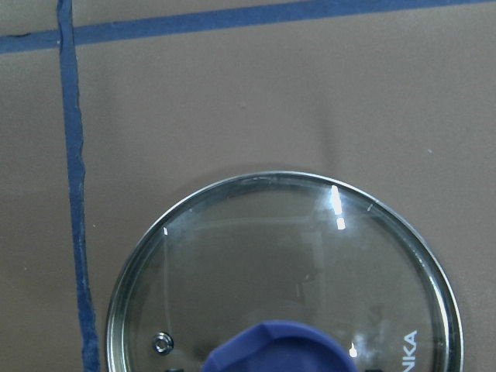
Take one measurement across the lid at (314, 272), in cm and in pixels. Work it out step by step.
Actual size ≈ 16.1 cm
Edges: (122, 272), (442, 272)
Size in pixels = 442 - 122 = 320 px
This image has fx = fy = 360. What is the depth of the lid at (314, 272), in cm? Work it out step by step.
Depth = focal length × actual size / size in pixels = 360 × 16.1 / 320 = 18.1 cm
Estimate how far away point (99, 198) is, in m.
0.190
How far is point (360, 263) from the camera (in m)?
0.179
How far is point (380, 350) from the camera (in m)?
0.179
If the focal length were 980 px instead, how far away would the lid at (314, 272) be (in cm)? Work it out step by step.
Depth = focal length × actual size / size in pixels = 980 × 16.1 / 320 = 49.3 cm
